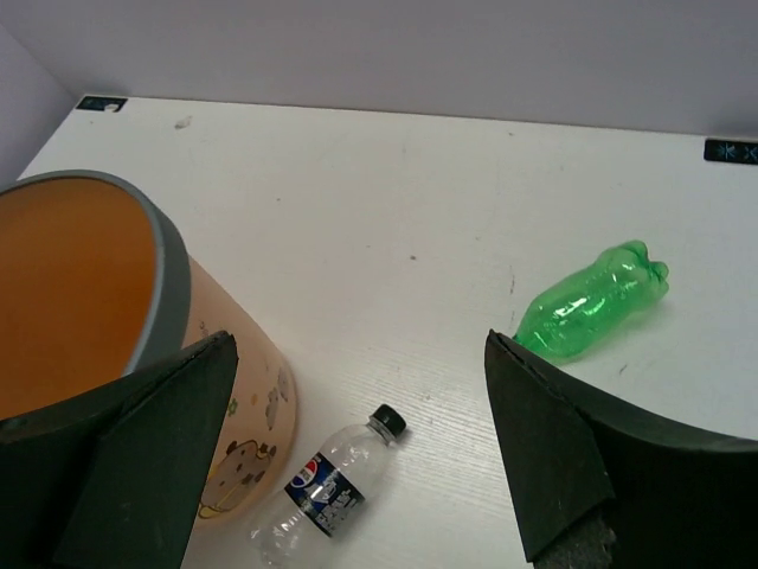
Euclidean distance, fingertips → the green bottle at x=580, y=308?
31.2 cm
